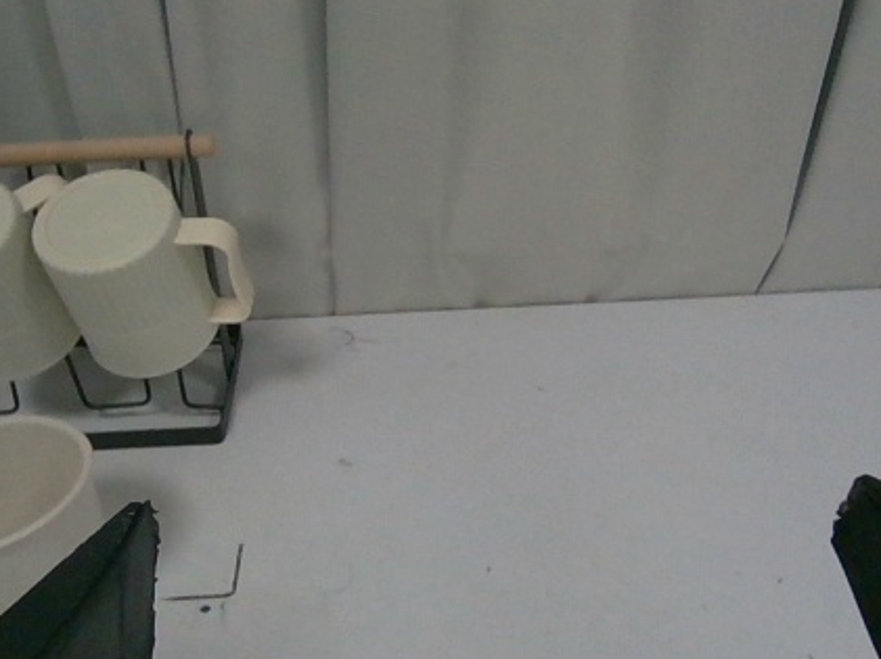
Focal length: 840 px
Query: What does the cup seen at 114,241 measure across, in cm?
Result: My estimate is 9.4 cm.
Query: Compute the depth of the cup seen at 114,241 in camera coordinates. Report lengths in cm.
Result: The camera is 42.2 cm from the cup seen at 114,241.
